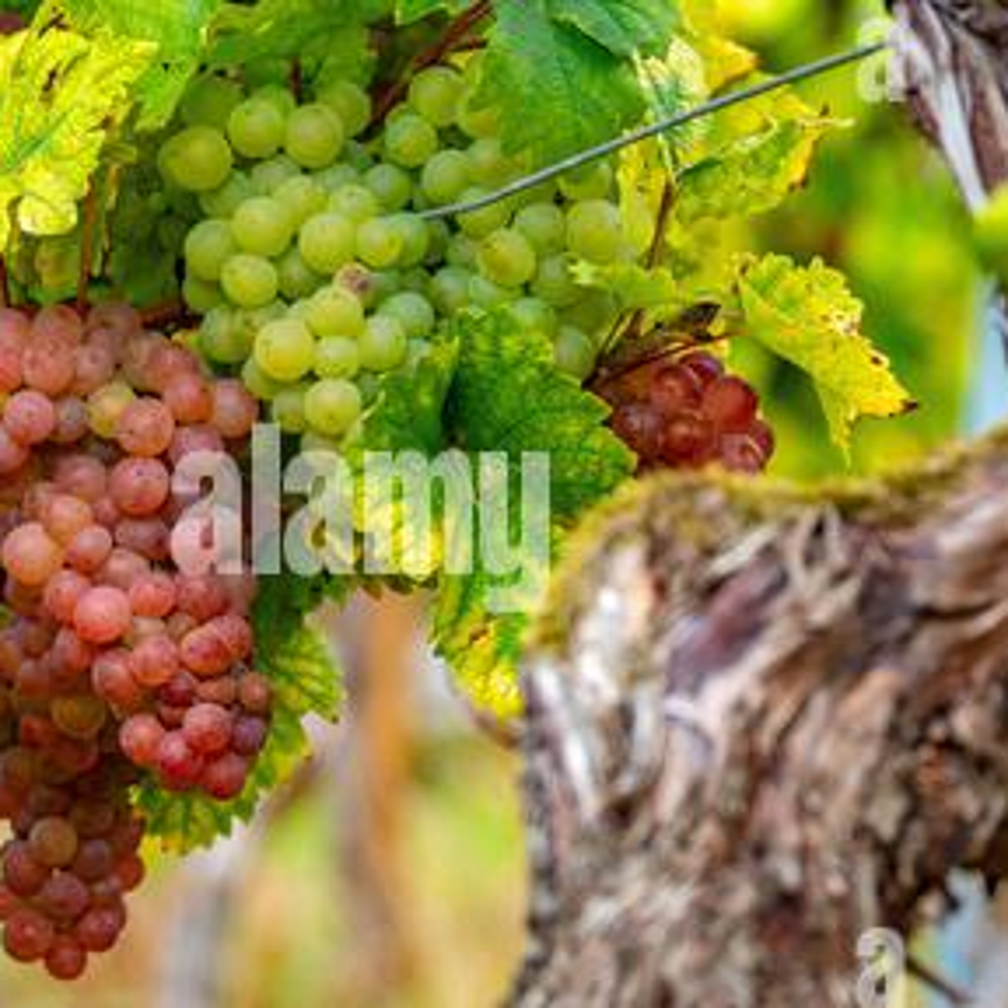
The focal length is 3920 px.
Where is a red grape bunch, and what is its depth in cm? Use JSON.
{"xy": [113, 537], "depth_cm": 96.1}
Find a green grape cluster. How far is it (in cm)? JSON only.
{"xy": [365, 239], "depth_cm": 96.5}
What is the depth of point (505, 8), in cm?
96.8
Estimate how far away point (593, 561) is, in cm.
80.3
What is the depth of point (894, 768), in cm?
78.3
